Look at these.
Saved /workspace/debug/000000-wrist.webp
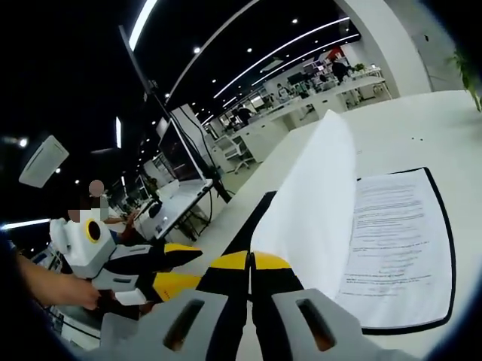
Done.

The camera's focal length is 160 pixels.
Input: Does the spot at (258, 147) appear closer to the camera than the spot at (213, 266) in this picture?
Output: no
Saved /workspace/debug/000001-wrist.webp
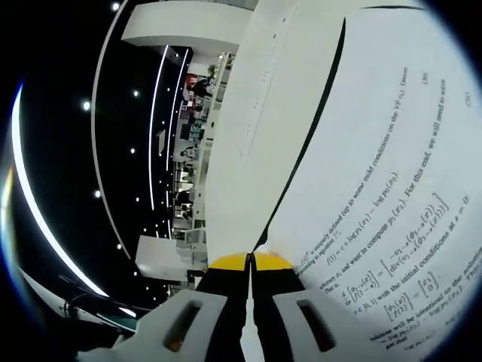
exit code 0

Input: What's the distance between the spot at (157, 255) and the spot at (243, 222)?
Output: 4561 millimeters
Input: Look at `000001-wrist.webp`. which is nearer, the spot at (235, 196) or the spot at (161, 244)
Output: the spot at (235, 196)
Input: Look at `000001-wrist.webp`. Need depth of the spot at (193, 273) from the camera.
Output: 3711 millimeters
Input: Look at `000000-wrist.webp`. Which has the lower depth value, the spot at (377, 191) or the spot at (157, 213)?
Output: the spot at (377, 191)
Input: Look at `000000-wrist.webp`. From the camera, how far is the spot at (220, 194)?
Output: 719 millimeters
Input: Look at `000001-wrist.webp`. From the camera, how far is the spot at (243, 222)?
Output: 213 millimeters
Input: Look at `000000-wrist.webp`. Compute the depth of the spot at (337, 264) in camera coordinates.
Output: 180 millimeters
